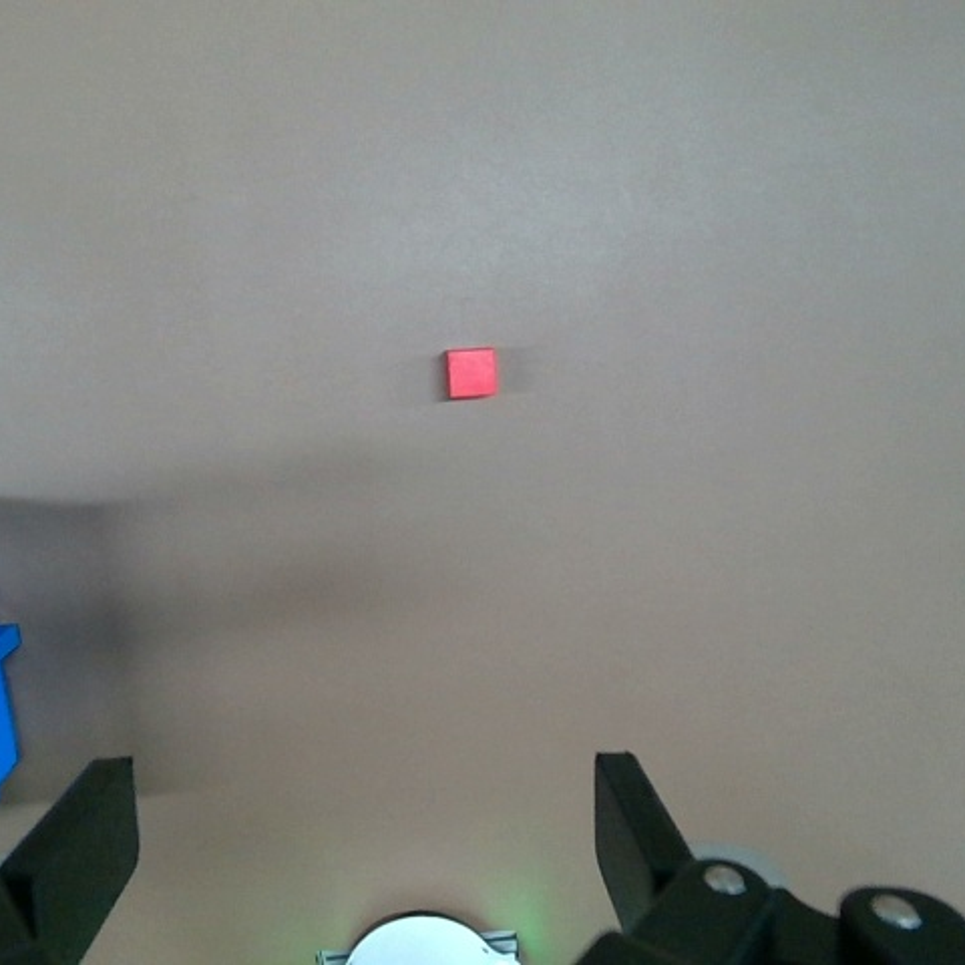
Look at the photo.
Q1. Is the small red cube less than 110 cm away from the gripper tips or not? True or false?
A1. true

